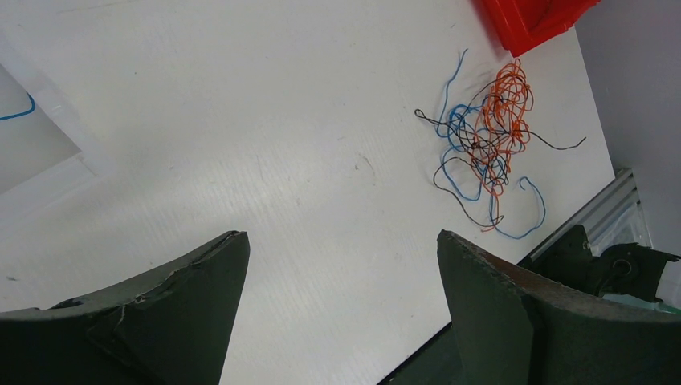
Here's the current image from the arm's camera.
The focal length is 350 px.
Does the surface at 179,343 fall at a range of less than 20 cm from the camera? yes
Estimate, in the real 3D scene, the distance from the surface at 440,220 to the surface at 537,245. That's roughly 19.9 cm.
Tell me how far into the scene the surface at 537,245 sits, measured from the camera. Roughly 52.5 cm from the viewpoint.
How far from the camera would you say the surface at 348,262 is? Estimated at 37.7 cm.
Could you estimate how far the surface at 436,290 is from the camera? It's about 43.2 cm away.
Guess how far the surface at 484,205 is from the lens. Roughly 47.4 cm.
